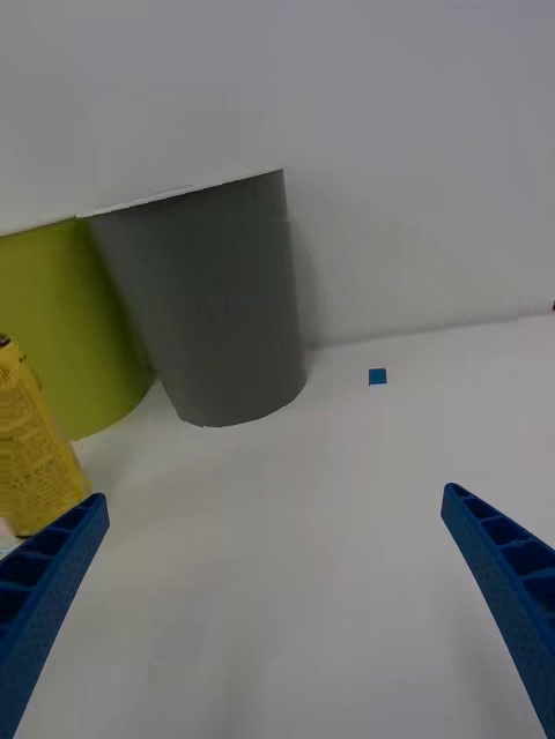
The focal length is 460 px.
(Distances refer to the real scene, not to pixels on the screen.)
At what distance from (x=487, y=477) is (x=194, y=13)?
0.516m

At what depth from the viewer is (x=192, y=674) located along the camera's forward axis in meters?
0.240

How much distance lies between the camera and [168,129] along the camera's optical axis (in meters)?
0.511

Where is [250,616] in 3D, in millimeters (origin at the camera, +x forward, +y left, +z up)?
(264, 15, -144)

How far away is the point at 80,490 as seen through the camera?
35.0 cm

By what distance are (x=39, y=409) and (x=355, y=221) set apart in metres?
0.391

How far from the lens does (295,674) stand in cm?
22.9

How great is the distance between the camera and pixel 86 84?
499mm

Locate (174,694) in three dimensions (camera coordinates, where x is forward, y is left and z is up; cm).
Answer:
(23.3, 5.3, -16.8)

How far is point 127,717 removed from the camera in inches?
8.96

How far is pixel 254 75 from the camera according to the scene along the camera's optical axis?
475 mm

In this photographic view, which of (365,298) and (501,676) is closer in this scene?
(501,676)

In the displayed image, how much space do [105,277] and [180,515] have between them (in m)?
0.283

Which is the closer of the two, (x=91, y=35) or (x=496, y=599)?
(x=496, y=599)

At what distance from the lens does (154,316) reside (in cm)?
41.7

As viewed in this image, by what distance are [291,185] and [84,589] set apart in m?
0.447

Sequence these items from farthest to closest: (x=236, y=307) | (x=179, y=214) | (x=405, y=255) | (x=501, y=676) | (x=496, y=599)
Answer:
(x=405, y=255), (x=236, y=307), (x=179, y=214), (x=501, y=676), (x=496, y=599)

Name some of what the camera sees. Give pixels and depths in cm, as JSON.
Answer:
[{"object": "gray bin", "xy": [213, 301], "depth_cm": 40.1}, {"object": "light green bin", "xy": [64, 329], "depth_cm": 46.2}, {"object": "yellow bottle", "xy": [32, 450], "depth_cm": 31.4}]
